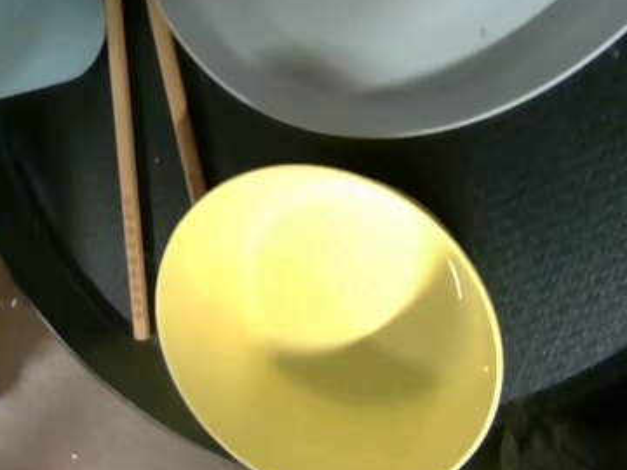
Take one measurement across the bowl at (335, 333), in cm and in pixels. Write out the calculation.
Physical size ≈ 11.7 cm
Opposite edges: (197, 201), (463, 467)
Apparent size = √((463 - 197)² + (467 - 201)²) = 376 px
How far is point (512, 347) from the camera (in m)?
0.20
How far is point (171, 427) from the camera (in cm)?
26.5
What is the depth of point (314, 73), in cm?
20.9
